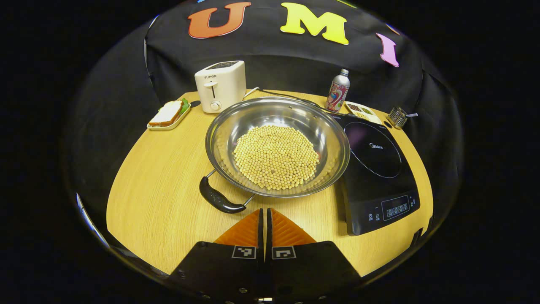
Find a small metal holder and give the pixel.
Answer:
(397, 116)

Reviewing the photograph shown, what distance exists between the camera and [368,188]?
6.94 inches

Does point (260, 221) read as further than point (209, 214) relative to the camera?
No

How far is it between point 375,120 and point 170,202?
663 millimetres

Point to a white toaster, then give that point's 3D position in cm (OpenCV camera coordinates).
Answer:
[220, 85], at (-13.1, -20.7, 30.1)

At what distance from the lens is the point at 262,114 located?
31.0 centimetres

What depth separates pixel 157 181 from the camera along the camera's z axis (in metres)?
0.216

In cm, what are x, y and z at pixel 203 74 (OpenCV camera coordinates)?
(-17.6, -23.9, 26.6)

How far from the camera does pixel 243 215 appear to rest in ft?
0.640

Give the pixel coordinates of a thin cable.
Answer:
[278,94]

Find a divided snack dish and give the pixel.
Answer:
(361, 110)

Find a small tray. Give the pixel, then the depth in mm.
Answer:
(162, 125), 312 mm

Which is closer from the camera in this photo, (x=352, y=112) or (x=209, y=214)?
(x=209, y=214)

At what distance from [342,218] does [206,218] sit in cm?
23.5

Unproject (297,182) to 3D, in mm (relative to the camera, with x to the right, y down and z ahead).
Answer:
(49, 56, 229)

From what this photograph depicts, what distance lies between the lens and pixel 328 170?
0.212 metres

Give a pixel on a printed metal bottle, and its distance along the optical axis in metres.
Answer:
(338, 91), 0.355 metres

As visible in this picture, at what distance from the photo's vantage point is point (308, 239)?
0.083m

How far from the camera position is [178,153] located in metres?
0.272

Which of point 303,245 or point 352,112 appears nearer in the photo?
point 303,245

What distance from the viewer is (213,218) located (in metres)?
0.186

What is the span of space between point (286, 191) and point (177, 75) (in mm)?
754

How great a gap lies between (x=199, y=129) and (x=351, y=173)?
1.234 feet
